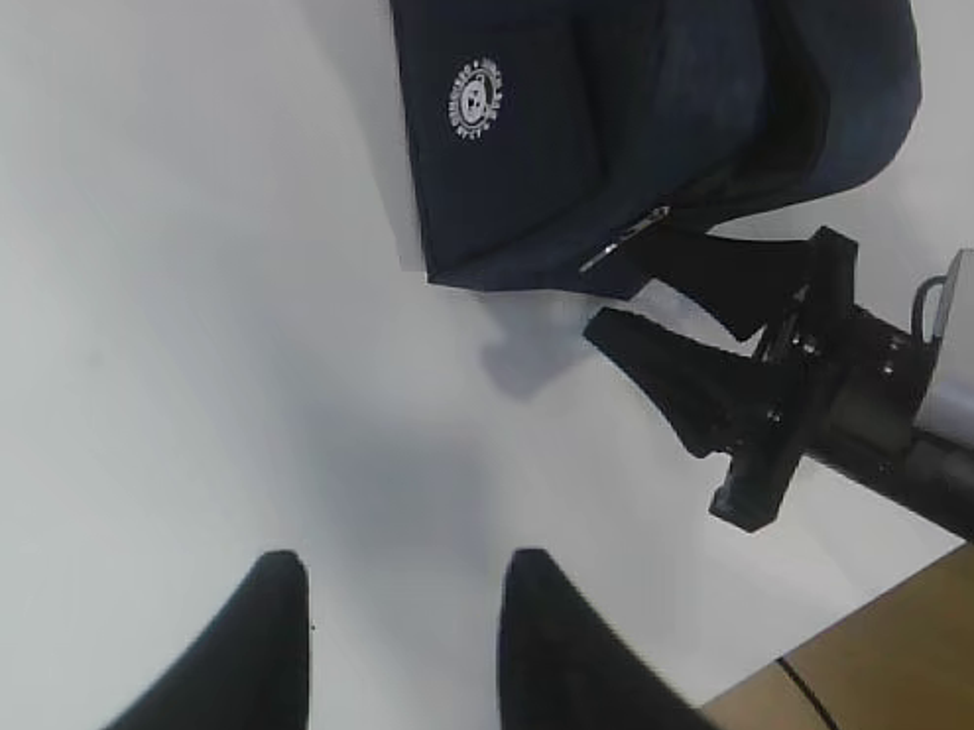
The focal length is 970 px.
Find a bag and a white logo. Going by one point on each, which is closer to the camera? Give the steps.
Bag: at (614, 81), depth ≈ 31.9 cm
White logo: at (479, 83), depth ≈ 38.9 cm
Depths: 31.9 < 38.9
Closer: bag
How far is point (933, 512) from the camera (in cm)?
31.2
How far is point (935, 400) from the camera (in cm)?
30.0
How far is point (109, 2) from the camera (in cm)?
45.7
